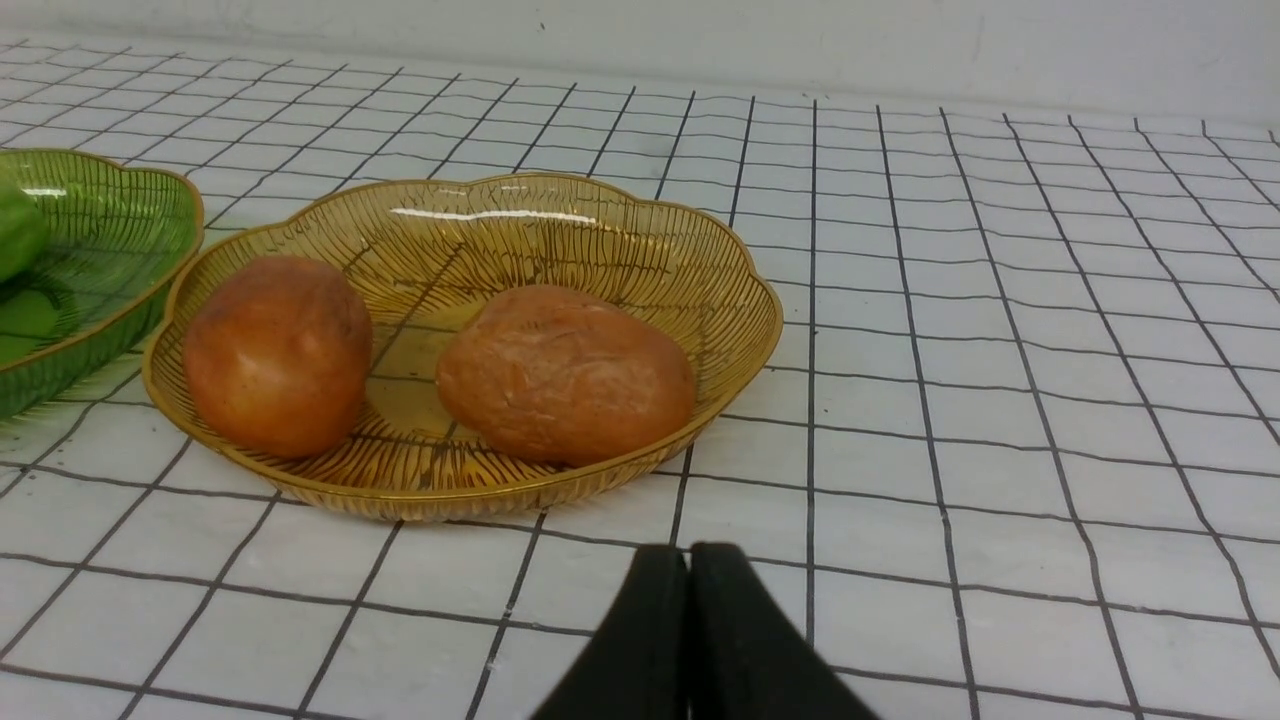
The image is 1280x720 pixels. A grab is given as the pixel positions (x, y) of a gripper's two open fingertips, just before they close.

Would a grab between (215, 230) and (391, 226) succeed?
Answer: No

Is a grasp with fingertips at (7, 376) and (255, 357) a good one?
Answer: No

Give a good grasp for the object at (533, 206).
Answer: [[138, 351], [384, 327]]

